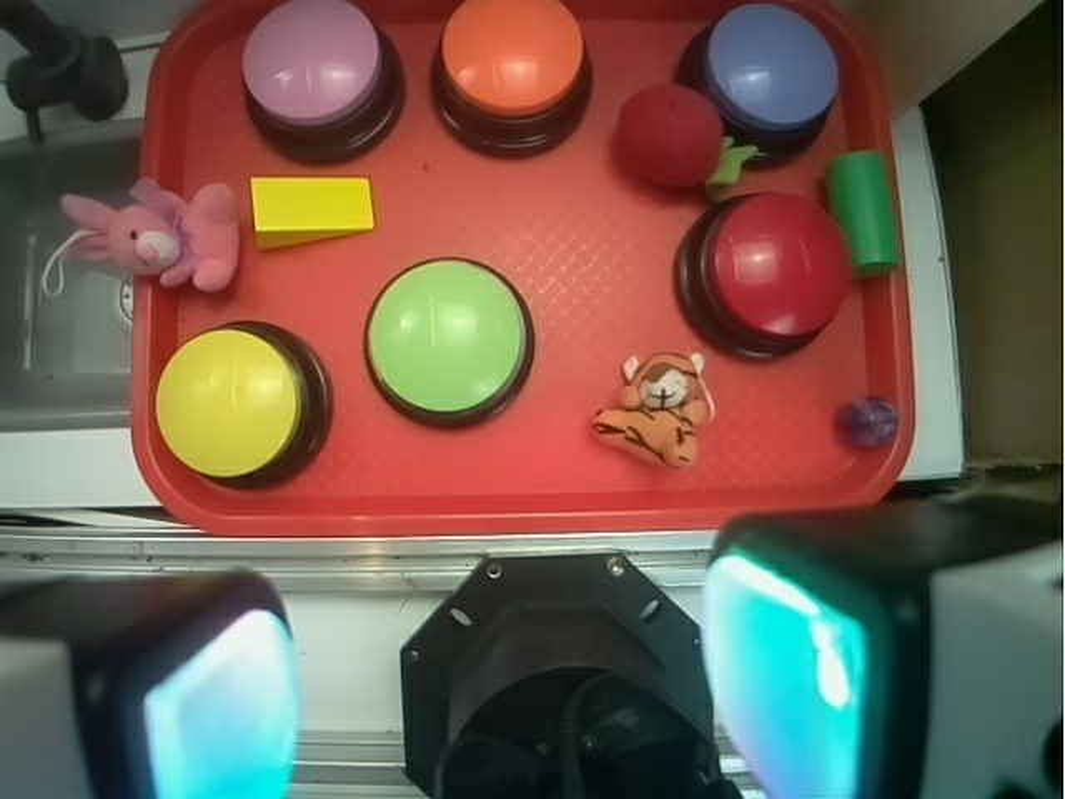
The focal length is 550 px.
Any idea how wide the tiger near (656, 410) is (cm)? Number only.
4.2
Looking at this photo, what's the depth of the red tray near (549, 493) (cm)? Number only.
28.8
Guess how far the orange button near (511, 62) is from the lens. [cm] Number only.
26.1
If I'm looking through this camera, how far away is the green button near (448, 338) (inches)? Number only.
10.0
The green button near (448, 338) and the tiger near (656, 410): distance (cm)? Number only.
10.5
